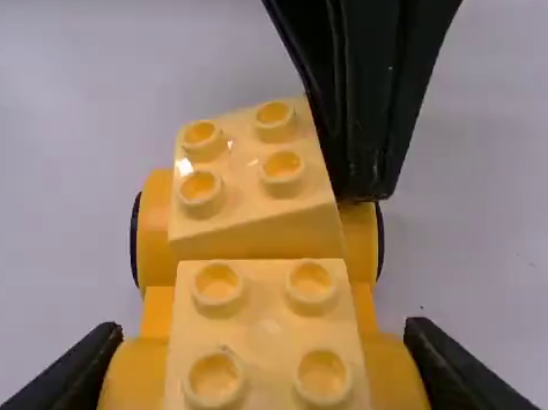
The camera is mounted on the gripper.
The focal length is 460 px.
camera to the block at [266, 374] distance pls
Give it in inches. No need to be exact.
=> 3
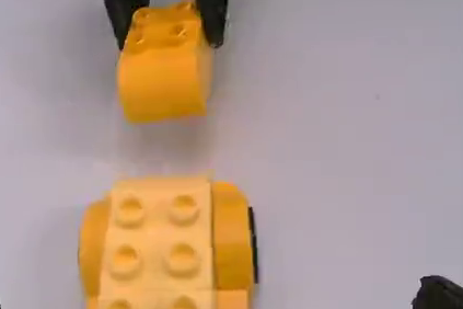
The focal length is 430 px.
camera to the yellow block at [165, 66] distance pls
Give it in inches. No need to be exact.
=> 6
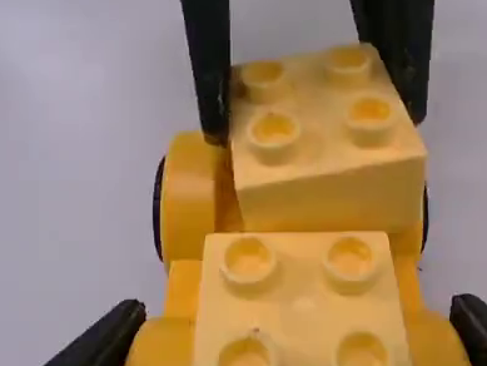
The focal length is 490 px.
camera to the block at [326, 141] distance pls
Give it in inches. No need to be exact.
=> 3
